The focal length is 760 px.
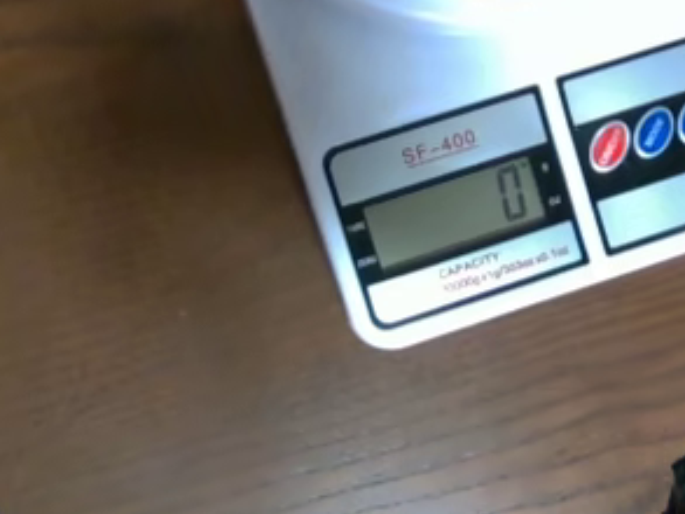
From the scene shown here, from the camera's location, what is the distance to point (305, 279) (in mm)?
238

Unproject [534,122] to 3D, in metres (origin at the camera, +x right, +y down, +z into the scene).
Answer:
(0.056, -0.040, 0.224)

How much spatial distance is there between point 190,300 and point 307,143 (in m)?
0.061

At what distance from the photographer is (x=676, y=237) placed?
0.752 feet

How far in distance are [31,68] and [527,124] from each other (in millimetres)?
154

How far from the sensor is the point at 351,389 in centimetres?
23.6

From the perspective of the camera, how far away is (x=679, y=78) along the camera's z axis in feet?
0.744

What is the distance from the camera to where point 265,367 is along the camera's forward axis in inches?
9.26

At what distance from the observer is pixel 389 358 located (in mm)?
238

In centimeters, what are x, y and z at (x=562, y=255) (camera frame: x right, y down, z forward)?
(6.5, 0.0, 22.7)

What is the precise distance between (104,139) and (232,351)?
0.078 m

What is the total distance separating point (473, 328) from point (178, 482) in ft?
0.336

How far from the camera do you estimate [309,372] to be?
236 millimetres

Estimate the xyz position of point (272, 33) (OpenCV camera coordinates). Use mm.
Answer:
(-20, -64, 219)

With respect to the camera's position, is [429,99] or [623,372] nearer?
[429,99]

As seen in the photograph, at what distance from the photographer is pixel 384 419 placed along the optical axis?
23.6 centimetres

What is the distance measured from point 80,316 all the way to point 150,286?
23 millimetres

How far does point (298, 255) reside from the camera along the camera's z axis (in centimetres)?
23.8

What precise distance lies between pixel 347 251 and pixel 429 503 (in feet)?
0.273
